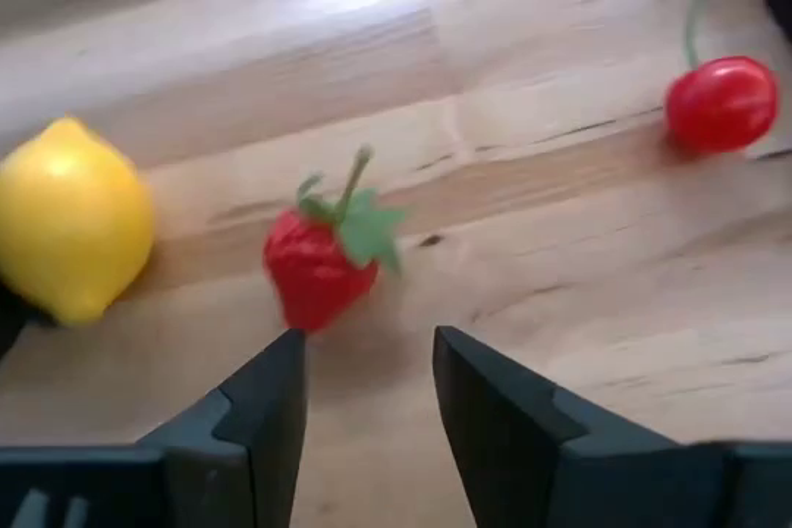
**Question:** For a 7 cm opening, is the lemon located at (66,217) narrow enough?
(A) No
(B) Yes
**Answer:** (B)

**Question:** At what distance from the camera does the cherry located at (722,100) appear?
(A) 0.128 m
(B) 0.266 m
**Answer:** (A)

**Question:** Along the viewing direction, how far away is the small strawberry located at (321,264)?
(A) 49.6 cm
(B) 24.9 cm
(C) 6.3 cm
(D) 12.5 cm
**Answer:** (D)

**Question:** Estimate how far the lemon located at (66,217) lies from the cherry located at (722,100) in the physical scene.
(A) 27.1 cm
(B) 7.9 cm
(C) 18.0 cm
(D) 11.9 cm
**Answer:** (C)

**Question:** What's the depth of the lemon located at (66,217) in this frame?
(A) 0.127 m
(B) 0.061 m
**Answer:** (A)

